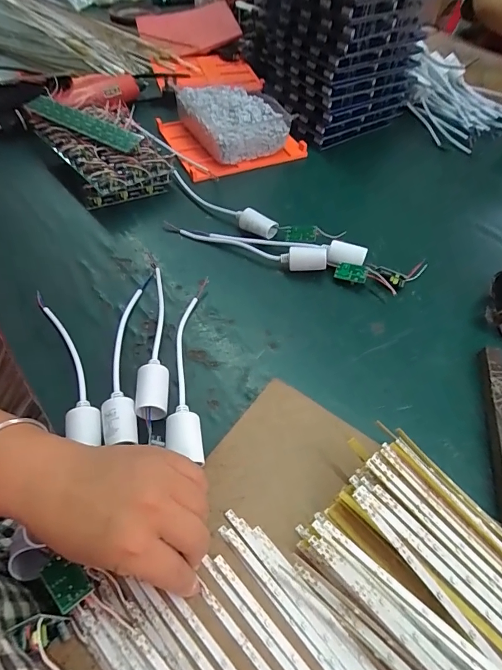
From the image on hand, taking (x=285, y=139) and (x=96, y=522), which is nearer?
(x=96, y=522)

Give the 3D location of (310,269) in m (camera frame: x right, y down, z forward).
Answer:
(0.069, -0.076, 0.460)

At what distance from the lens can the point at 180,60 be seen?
0.84m

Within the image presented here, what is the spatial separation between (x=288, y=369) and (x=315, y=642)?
21.2 cm

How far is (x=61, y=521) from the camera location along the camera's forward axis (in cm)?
22.9

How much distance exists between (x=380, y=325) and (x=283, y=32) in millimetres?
477

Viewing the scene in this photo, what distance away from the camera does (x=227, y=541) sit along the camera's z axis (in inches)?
11.52

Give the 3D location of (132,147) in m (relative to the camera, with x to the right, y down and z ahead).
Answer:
(-0.155, -0.245, 0.518)

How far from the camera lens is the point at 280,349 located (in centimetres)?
40.2

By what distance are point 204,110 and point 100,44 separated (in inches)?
18.95

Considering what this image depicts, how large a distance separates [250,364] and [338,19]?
46.2cm

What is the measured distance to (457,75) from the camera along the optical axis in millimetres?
693

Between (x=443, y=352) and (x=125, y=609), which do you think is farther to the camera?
(x=443, y=352)

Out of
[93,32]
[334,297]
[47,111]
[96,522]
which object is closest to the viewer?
[96,522]

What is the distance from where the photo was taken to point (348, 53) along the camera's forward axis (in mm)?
528

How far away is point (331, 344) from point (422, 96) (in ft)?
1.77

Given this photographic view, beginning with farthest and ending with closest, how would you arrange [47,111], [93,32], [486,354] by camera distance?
[93,32]
[47,111]
[486,354]

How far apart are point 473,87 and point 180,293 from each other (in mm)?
722

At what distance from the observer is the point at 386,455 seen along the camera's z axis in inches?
11.42

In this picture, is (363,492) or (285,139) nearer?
(363,492)

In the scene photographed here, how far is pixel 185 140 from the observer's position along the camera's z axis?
63.3 cm

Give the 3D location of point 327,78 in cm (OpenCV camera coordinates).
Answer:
(11.0, -36.9, 56.9)

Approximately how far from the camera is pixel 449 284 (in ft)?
1.53
